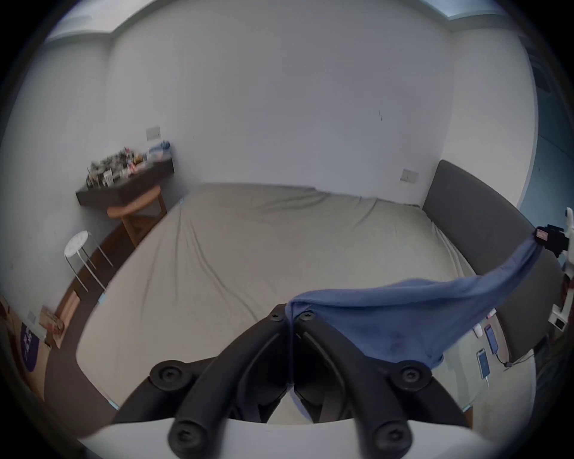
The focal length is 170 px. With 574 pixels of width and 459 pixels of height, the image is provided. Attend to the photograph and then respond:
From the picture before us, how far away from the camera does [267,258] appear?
709 mm

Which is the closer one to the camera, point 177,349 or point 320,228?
point 177,349

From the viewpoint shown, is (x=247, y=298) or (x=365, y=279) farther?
(x=365, y=279)

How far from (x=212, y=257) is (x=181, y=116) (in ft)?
3.78

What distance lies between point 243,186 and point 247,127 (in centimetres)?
44.9

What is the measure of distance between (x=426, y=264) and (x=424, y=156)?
0.95 meters

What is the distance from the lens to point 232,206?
102.5 cm

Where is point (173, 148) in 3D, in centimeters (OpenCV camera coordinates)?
(-96.1, -69.0, 111.9)

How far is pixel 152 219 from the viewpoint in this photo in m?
1.51

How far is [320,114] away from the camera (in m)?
0.97

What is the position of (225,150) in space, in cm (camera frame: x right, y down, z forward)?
(-46.7, -60.6, 115.1)

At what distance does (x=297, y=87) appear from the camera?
861 millimetres

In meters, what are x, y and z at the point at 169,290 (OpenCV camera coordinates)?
(-0.453, 0.232, 0.524)

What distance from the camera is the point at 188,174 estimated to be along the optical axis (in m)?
1.26

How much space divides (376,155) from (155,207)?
214.7 cm

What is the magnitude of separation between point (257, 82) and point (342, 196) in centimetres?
104.5

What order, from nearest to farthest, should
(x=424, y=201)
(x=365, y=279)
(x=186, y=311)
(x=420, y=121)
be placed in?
(x=186, y=311) → (x=365, y=279) → (x=420, y=121) → (x=424, y=201)

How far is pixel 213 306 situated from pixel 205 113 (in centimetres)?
125.5

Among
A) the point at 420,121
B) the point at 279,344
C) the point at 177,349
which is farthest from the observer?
the point at 420,121

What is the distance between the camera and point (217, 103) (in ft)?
3.04

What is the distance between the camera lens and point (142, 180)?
869 millimetres

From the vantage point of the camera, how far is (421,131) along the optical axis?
913 millimetres
